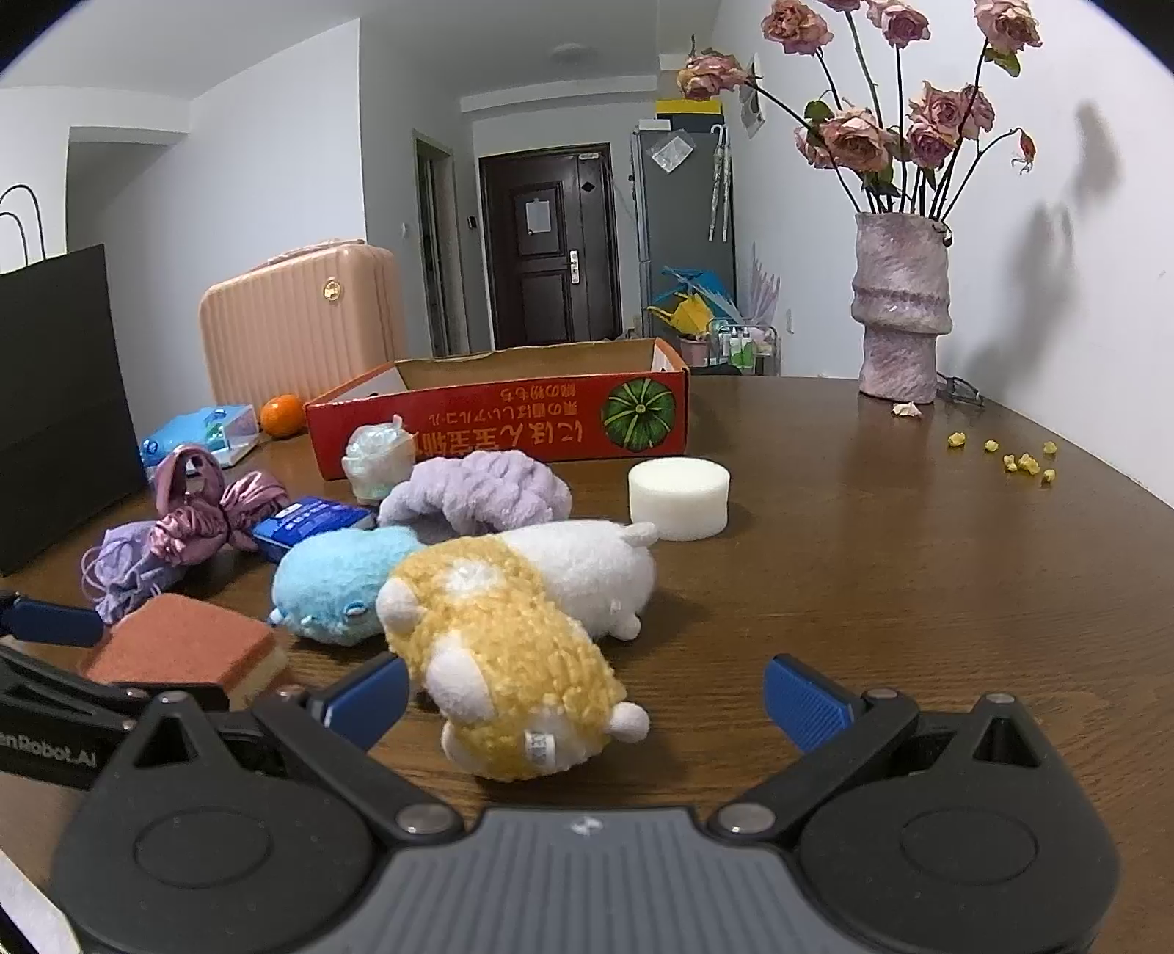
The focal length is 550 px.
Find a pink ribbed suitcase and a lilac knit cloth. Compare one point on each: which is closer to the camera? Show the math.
Pink ribbed suitcase: pixel (315, 316), depth: about 62.1 cm
Lilac knit cloth: pixel (486, 492), depth: about 26.8 cm
Depths: 26.8 < 62.1
Answer: lilac knit cloth
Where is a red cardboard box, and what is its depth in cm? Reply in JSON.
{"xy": [593, 398], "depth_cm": 41.5}
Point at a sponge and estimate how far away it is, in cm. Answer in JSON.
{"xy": [177, 641], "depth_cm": 18.3}
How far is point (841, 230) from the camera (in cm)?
118.9
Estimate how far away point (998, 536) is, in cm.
28.5
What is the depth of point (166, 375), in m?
2.84
